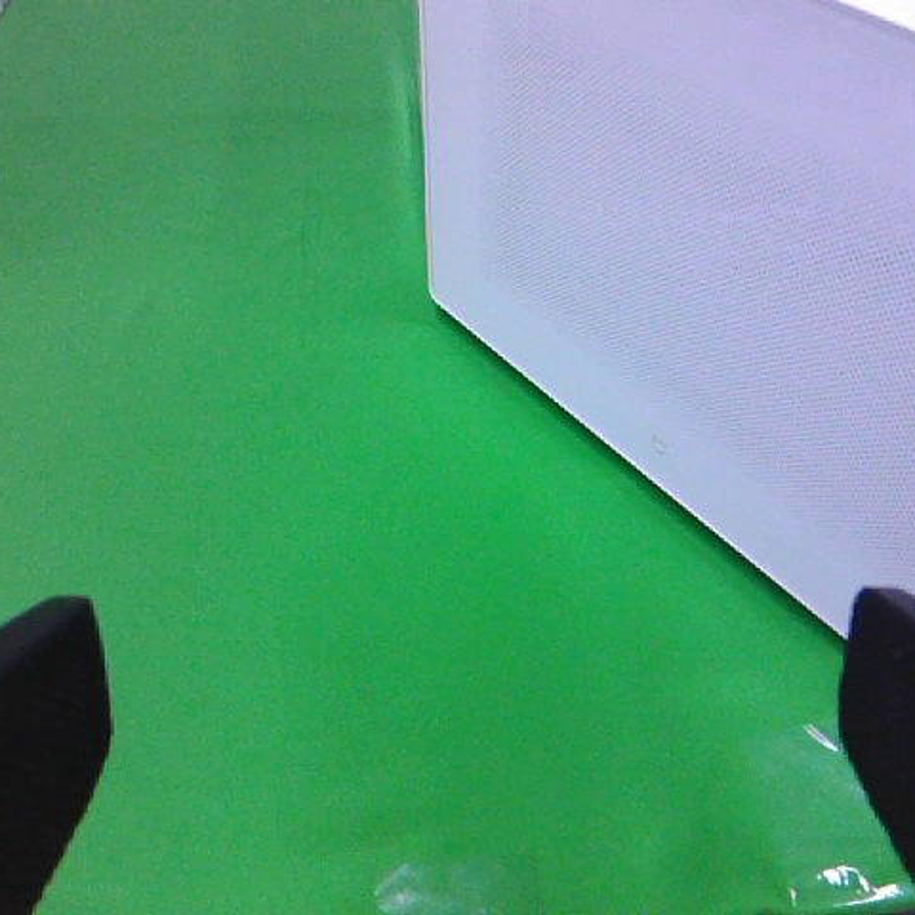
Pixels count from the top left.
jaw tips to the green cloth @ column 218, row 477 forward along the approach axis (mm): 332
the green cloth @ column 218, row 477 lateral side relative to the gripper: left
